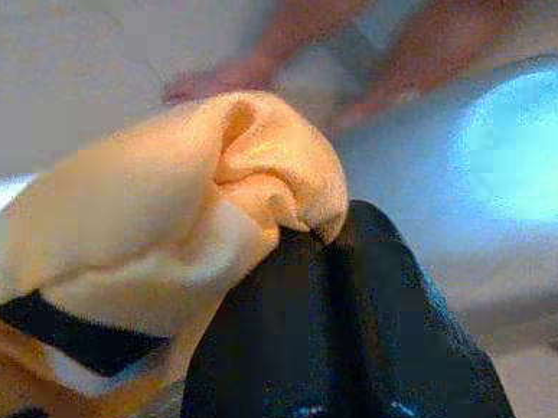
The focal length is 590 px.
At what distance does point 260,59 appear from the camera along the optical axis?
1.06 meters

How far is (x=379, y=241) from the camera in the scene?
7.8 centimetres

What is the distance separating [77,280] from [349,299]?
3.2 centimetres

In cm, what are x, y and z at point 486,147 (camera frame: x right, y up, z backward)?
(5.8, 1.7, -16.6)

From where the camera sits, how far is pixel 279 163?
74 mm

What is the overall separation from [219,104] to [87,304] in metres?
0.03

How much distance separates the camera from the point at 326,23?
98.4cm

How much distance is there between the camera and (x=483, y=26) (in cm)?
94.5

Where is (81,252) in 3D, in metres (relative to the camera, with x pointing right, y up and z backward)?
(-0.022, -0.005, -0.065)

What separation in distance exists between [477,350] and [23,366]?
56 millimetres

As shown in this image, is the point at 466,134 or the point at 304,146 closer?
the point at 304,146

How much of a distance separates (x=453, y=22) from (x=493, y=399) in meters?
0.99

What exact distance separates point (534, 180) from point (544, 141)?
0.01 meters

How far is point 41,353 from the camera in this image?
7.4 cm

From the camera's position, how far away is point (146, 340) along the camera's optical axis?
0.07 meters

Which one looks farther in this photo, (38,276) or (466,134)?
(466,134)

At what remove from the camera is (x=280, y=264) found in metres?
0.07

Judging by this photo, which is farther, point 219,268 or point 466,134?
point 466,134

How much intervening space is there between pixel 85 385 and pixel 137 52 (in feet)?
3.35

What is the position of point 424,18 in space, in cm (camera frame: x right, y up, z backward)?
(25.1, 33.2, -99.9)

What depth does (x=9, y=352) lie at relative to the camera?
0.239 ft
